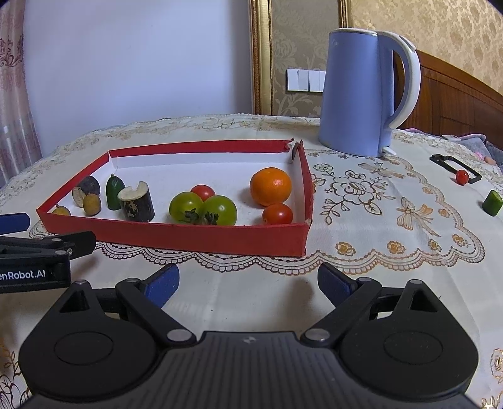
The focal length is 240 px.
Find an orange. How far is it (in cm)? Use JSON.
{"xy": [269, 185], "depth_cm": 22.8}
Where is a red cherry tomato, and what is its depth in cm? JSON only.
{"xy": [203, 191], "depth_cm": 23.4}
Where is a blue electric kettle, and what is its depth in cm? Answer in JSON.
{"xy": [358, 120], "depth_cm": 34.0}
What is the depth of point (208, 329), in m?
0.13
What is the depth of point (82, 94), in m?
0.80
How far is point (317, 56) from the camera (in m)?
0.73
